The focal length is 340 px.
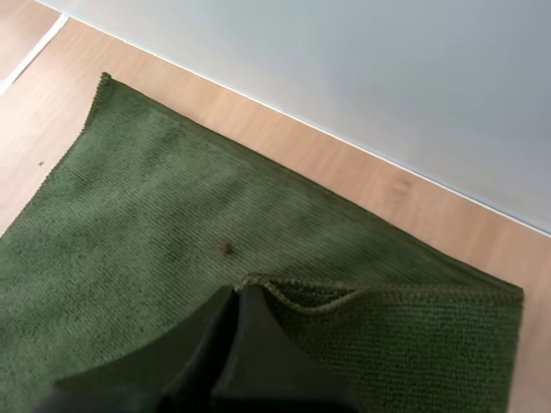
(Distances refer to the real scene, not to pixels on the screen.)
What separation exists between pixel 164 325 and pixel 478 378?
142 mm

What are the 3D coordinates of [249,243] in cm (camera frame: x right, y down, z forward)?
(-1.6, 1.9, 18.0)

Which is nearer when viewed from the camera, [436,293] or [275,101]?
[436,293]

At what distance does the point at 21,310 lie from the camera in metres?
0.206

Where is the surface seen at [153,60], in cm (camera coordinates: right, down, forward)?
(-9.4, -11.1, 24.8)

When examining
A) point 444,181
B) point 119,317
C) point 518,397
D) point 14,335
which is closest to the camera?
point 518,397

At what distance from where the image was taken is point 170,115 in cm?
22.6

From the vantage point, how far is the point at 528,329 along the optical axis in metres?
0.134

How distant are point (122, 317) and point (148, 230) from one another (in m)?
0.051

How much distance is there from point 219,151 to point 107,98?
0.368 feet

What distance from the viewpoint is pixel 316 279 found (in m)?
0.163

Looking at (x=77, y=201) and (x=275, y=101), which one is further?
(x=77, y=201)

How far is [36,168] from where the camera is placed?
0.810 ft

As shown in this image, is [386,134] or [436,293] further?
[386,134]

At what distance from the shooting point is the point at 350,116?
0.544 ft

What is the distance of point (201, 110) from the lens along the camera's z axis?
0.724 feet

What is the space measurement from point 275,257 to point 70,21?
0.954 feet

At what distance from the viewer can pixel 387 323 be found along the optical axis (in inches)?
5.51

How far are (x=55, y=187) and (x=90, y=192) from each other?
0.106 feet

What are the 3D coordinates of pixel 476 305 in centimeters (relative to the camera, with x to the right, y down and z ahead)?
(7.9, 3.9, 13.2)

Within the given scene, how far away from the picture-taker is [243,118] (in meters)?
0.209

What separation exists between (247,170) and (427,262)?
10.7 cm

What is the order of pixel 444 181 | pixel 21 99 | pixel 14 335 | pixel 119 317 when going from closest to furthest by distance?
pixel 444 181 → pixel 119 317 → pixel 14 335 → pixel 21 99
